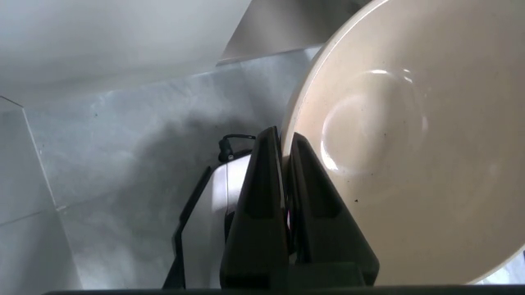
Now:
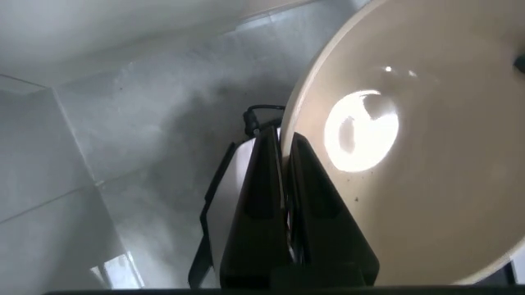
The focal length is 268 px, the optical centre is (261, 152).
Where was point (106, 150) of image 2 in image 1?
[73, 174]
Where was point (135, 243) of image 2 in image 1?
[94, 275]
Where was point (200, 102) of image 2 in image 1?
[174, 132]
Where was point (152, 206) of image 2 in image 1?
[116, 233]
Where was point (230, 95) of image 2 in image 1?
[202, 127]
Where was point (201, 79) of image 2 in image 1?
[176, 111]
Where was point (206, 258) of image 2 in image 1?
[178, 276]
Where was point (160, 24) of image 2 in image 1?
[156, 58]
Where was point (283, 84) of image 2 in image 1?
[250, 120]
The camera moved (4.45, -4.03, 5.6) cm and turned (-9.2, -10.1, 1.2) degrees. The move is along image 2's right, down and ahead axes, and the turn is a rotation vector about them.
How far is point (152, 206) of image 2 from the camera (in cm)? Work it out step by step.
Same point in image 1: (116, 233)
Lens distortion: small
Without the rotation = (116, 233) rotated by (9.2, 10.1, -1.2) degrees = (177, 186)
Parallax in x = 177 - 152 = 25 px
Pixels from centre = 177 - 261 = -84 px
Depth = (focal length * move right - pixels from centre * move ahead) / parallax = (268 * 4.45 - (-84) * 5.6) / 25 = (1192.6 - (-470.4)) / 25 = 1663 / 25 = 66.5 cm
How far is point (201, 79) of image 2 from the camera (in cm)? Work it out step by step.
Same point in image 1: (176, 111)
Lens distortion: small
Without the rotation = (176, 111) rotated by (9.2, 10.1, -1.2) degrees = (222, 69)
Parallax in x = 222 - 201 = 21 px
Pixels from centre = 222 - 261 = -39 px
Depth = (focal length * move right - pixels from centre * move ahead) / parallax = (268 * 4.45 - (-39) * 5.6) / 21 = (1192.6 - (-218.4)) / 21 = 1411 / 21 = 67.2 cm
